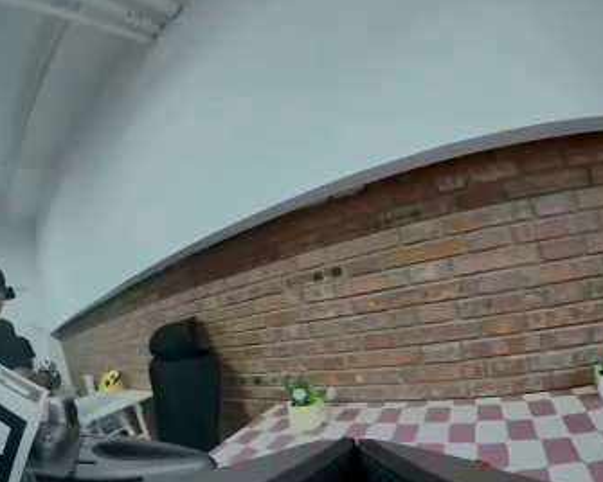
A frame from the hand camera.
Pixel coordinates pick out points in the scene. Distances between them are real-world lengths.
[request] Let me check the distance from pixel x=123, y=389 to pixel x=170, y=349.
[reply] 1.100m
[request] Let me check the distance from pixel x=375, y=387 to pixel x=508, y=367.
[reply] 0.411m
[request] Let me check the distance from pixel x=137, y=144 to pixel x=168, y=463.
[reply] 1.600m
